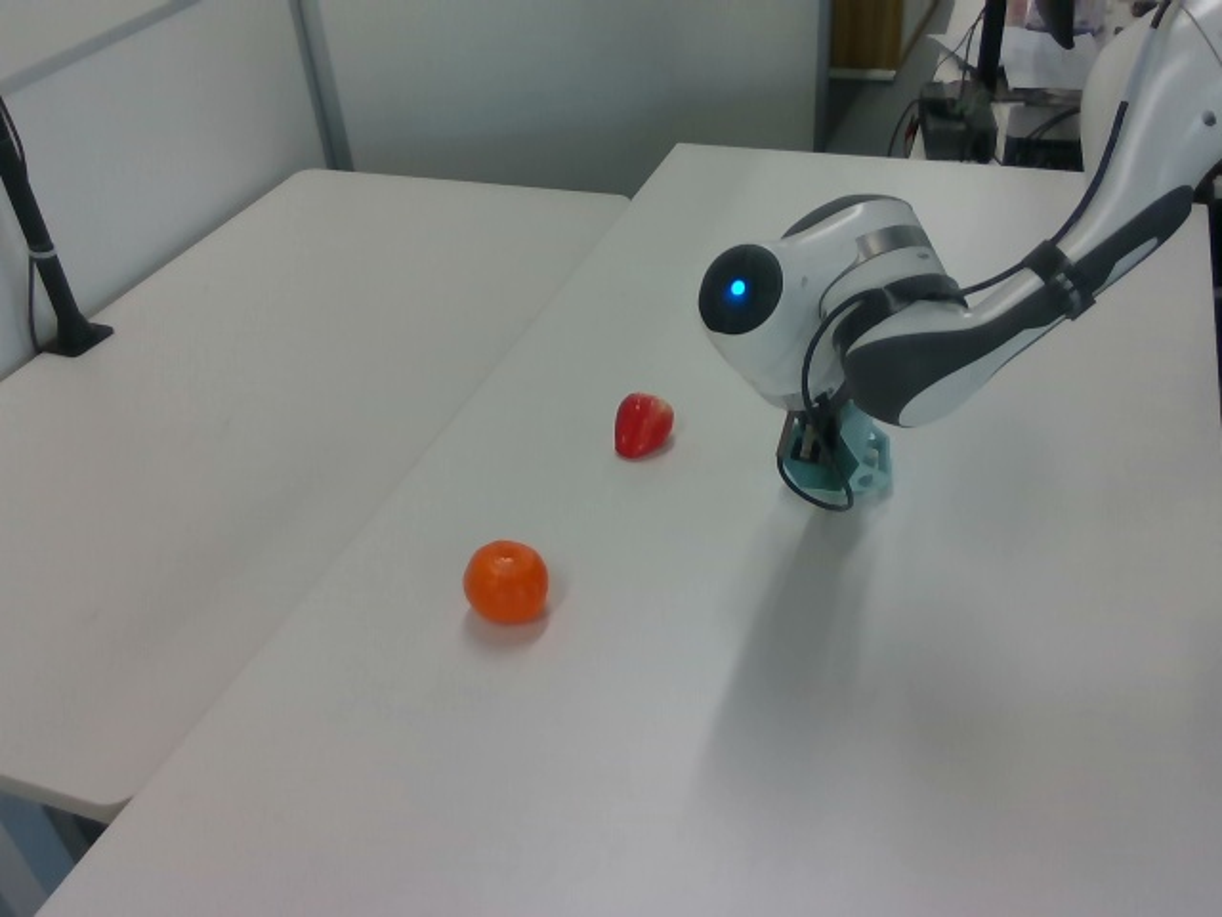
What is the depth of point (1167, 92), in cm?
75.5
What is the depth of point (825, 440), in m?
1.110
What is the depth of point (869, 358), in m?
0.830
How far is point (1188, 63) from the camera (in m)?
0.749
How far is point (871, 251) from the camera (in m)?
0.841
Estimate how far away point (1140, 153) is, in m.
0.765
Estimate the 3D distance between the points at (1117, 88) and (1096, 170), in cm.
5.4
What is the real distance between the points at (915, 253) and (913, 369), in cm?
9.4
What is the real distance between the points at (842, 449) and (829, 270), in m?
0.335
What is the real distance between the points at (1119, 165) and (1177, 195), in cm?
4.2
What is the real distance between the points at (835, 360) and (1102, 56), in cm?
28.9
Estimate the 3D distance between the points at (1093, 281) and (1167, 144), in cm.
9.7
